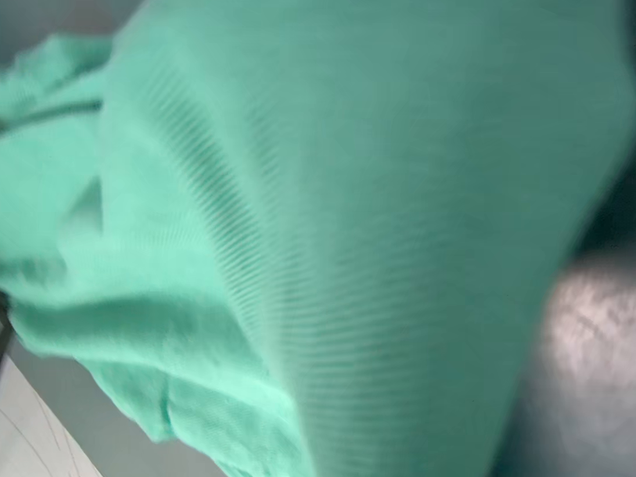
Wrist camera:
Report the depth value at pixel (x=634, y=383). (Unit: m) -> 0.098
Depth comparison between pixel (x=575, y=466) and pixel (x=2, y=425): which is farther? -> pixel (x=2, y=425)
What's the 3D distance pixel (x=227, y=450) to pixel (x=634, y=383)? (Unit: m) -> 0.183
